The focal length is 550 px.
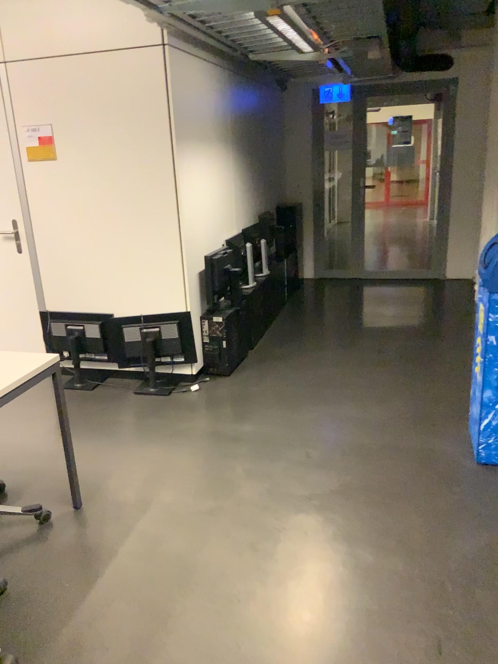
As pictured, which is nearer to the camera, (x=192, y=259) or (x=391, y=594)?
(x=391, y=594)

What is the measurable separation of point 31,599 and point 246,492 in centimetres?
97

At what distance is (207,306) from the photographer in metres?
3.81

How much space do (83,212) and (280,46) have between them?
5.71 feet

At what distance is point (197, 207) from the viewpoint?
3660 mm

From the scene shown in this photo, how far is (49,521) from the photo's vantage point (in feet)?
7.82

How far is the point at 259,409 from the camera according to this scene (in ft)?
10.9

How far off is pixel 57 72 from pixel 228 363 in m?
2.13

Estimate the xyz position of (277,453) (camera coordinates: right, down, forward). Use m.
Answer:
(0.15, 0.66, 2.84)

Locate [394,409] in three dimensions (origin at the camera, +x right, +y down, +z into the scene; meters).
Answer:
(0.86, 0.50, 3.23)

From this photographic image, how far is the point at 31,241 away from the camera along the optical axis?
377cm

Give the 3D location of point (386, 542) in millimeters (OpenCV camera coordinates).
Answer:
(541, 849, 2156)

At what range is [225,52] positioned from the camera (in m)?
3.85

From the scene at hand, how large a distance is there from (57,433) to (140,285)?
1.08 metres

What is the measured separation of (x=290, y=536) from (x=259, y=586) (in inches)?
11.2

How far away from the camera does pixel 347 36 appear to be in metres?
3.46

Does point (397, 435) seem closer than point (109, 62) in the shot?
Yes

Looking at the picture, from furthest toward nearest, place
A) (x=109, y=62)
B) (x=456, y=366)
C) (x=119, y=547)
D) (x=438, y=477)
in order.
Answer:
(x=456, y=366), (x=109, y=62), (x=438, y=477), (x=119, y=547)

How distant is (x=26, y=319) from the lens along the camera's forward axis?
398cm

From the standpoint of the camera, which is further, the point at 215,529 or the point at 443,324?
the point at 443,324

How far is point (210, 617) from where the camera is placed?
185 cm

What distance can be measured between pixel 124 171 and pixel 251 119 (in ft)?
5.84

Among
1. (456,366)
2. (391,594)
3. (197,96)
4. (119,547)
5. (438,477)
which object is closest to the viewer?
(391,594)
